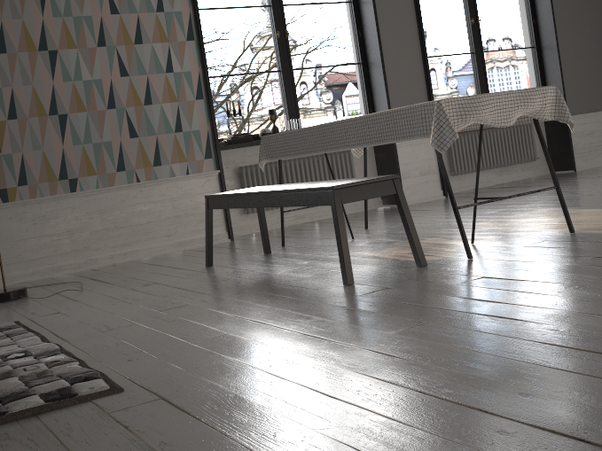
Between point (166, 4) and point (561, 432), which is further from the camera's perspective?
point (166, 4)

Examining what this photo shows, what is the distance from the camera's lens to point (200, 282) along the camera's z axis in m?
4.39

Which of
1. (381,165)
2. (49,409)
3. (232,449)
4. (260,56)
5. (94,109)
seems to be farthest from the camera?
(260,56)

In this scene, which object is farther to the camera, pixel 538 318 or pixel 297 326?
pixel 297 326

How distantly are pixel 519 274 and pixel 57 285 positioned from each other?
3178 mm

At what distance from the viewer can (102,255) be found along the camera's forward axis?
5.98m

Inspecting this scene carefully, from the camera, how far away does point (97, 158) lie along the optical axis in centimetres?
596

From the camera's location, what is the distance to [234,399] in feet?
6.95

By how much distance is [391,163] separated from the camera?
290 inches

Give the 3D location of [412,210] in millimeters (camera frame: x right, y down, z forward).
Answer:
(959, -133, 6794)

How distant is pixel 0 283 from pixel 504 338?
4.26 meters

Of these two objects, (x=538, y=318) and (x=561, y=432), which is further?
(x=538, y=318)

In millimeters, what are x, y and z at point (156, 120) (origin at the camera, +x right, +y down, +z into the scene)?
(-1155, -843, 6192)

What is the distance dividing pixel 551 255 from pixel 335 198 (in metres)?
1.01

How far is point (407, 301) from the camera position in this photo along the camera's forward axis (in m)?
3.06

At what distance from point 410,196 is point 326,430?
576cm

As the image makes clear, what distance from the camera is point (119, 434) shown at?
197cm

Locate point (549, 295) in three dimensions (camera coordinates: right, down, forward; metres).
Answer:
(0.88, 0.25, 2.83)

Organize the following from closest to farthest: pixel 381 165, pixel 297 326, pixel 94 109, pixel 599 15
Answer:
pixel 297 326 < pixel 94 109 < pixel 381 165 < pixel 599 15

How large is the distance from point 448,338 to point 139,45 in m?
4.43

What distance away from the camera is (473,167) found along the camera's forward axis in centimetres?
806

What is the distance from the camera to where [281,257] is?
4955 millimetres

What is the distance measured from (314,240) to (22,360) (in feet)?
9.76
